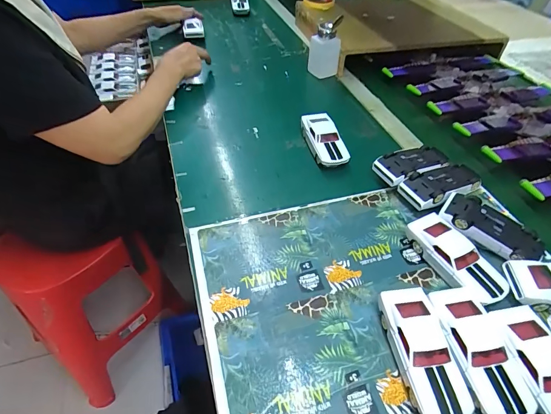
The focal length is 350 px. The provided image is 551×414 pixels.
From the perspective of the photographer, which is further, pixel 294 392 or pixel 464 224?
pixel 464 224

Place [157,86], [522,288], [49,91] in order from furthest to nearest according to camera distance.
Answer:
[157,86]
[49,91]
[522,288]

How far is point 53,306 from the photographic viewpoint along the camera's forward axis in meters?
0.74

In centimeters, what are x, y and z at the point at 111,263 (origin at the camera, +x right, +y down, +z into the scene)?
(-37.1, 12.8, 78.6)

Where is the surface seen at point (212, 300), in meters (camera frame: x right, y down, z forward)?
(-0.075, 0.112, 0.413)

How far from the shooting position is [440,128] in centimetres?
66.9

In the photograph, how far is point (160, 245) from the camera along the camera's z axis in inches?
37.52

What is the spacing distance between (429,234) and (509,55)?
0.73 meters

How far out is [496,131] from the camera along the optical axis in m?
0.61

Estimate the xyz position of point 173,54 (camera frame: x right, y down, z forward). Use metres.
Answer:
(-0.202, -0.301, 0.689)

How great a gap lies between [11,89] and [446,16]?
1.21 m

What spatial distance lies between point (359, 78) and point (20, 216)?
739 millimetres

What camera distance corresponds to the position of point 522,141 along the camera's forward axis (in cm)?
59.3

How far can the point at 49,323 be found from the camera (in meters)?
0.76

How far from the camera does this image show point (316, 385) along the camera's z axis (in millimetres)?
349

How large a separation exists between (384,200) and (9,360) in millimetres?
1232

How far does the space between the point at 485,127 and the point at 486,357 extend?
17.11 inches

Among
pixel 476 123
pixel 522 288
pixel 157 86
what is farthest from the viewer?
pixel 157 86

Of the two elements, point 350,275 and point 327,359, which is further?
point 350,275

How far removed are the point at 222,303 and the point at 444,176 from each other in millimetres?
366

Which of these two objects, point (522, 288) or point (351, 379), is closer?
point (351, 379)

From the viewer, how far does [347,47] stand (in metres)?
0.72

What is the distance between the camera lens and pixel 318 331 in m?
0.39
